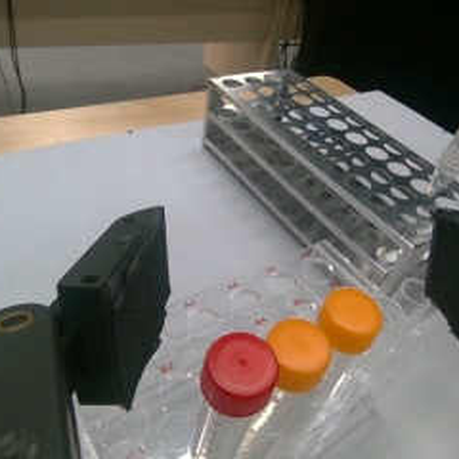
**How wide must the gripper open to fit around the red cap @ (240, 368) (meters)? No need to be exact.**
0.02

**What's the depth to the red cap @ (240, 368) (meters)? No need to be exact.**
0.11

